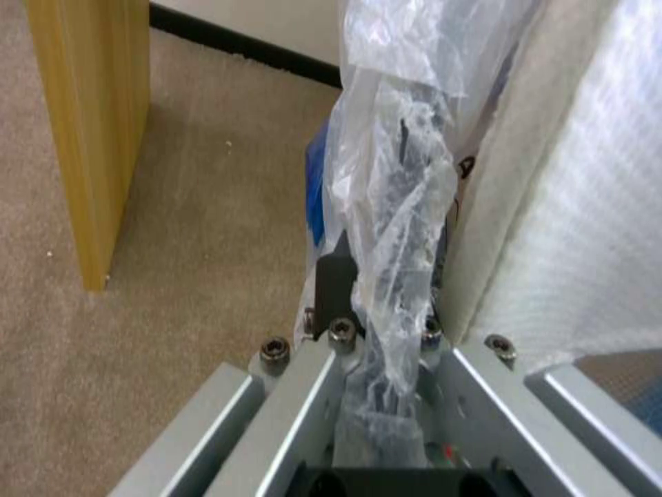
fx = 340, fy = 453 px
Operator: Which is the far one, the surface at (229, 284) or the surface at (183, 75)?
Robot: The surface at (183, 75)
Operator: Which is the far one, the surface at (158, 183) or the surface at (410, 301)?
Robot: The surface at (158, 183)
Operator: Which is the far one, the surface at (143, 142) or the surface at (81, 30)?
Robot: The surface at (143, 142)
